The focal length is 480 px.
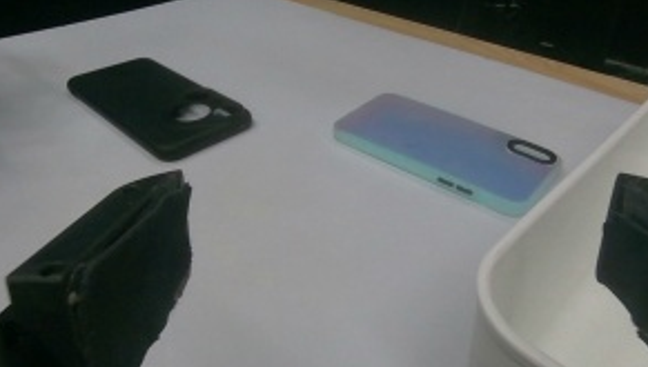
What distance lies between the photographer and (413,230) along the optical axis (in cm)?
26.9

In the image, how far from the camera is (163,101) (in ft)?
1.234

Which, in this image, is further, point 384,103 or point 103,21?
point 103,21

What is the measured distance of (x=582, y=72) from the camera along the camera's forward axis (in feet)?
1.600

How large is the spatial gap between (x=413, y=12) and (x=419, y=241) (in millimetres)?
1461

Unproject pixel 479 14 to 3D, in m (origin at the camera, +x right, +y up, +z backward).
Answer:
(0.535, 0.581, -1.619)

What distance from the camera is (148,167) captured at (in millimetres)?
322

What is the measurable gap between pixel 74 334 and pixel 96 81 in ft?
1.285

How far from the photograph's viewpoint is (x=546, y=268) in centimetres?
16.2

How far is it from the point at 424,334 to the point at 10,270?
0.683ft

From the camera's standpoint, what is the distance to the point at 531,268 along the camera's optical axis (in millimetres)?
147

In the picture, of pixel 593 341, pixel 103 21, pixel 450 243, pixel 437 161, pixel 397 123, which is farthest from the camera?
pixel 103 21

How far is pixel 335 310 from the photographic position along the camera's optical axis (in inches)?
8.91

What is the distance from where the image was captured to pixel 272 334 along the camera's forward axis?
21.6 centimetres

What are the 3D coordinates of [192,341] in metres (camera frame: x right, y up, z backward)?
(-0.057, -0.069, -0.215)

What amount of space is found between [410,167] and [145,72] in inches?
9.91

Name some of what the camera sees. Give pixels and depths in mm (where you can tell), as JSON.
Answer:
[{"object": "long white tray", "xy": [586, 272]}, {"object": "black phone case", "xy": [156, 105], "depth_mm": 370}, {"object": "pale blue-green phone case", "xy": [446, 150], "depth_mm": 316}]

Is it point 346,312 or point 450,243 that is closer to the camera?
point 346,312
